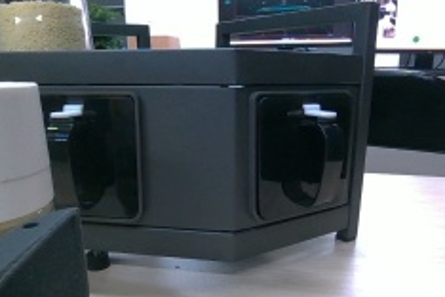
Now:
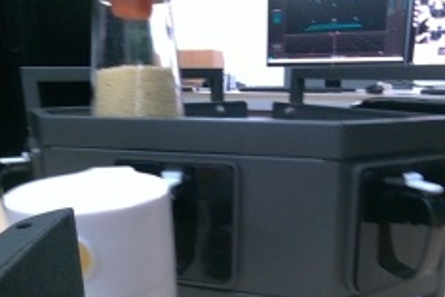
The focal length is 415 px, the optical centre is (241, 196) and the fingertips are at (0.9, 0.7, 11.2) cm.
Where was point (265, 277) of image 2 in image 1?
[171, 209]
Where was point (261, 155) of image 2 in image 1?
[160, 84]
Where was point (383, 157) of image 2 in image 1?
[280, 86]
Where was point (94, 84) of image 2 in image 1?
out of view
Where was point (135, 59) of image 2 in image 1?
out of view
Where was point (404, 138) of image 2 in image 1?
[301, 68]
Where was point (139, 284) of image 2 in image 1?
[1, 174]
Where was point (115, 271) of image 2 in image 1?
out of view
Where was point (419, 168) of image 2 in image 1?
[318, 100]
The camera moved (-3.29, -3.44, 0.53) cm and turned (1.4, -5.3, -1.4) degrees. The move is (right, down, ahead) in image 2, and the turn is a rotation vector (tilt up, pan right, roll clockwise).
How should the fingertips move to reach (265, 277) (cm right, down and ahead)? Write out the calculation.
In image 1: (171, 209)
Lens distortion: small
Without the rotation = (171, 209) rotated by (-1.4, 5.3, 1.4) degrees = (210, 218)
Shift in y = 218 − 277 = -59 px
Pixels from centre = 218 − 196 = 22 px
Depth = (focal length × move down − pixels from centre × move ahead) / shift = (415 × (-3.44) − 22 × 0.53) / (-59) = (-1427.6 − 11.66) / (-59) = -1439.26 / (-59) = 24.4 cm
Right of the camera = (x − centre x) × depth / focal length = (265 − 241) × 24.4 / 415 = 1.4 cm
Down from the camera = (y − centre y) × depth / focal length = (277 − 196) × 24.4 / 415 = 4.8 cm
Offset = (right, down, depth) − fingertips = (1.4, 4.8, 24.4) − (0.9, 0.7, 11.2) = (0.5, 4.1, 13.2) cm
Between the fingers? no
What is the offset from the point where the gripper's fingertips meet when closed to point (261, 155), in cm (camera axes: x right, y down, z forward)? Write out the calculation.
In image 1: (160, 84)
Lens distortion: small
Without the rotation = (160, 84) rotated by (-1.4, 5.3, 1.4) degrees = (202, 95)
Shift in y = 95 − 155 = -60 px
Pixels from centre = 95 − 196 = -101 px
Depth = (focal length × move down − pixels from centre × move ahead) / shift = (415 × (-3.44) − (-101) × 0.53) / (-60) = (-1427.6 − (-53.53)) / (-60) = -1374.07 / (-60) = 22.9 cm
Right of the camera = (x − centre x) × depth / focal length = (261 − 241) × 22.9 / 415 = 1.1 cm
Down from the camera = (y − centre y) × depth / focal length = (155 − 196) × 22.9 / 415 = -2.3 cm
Offset = (right, down, depth) − fingertips = (1.1, -2.3, 22.9) − (0.9, 0.7, 11.2) = (0.2, -3.0, 11.7) cm
Between the fingers? no
